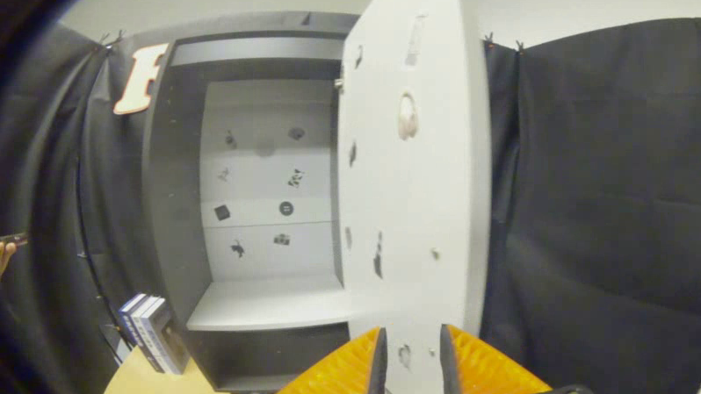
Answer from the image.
How far is point <263, 55> from where the picture was taken, in cm? 51
What distance separates point <548, 324> from the camera, in cm? 83
How far away does point <647, 261> sit from the point where this was shot, in cm? 48
How far into the scene is point <345, 320>, counting from the camera, in cm? 52
